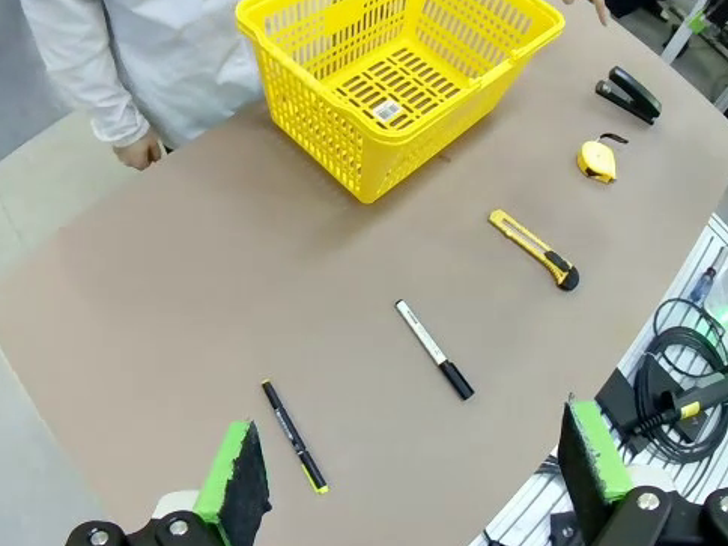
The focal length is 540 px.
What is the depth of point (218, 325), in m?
0.59
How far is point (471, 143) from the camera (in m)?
0.76
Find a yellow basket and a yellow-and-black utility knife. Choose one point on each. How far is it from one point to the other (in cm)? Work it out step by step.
Yellow basket: at (388, 48), depth ≈ 79.8 cm
Yellow-and-black utility knife: at (564, 273), depth ≈ 68.2 cm
Difference in the image plane ≈ 42.0 cm
Depth difference = 79.8 − 68.2 = 11.6 cm
Straight-line distance = √(difference in the image plane² + depth difference²) = √(42.0² + 11.6²) = 43.6 cm
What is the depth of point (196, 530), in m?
0.10
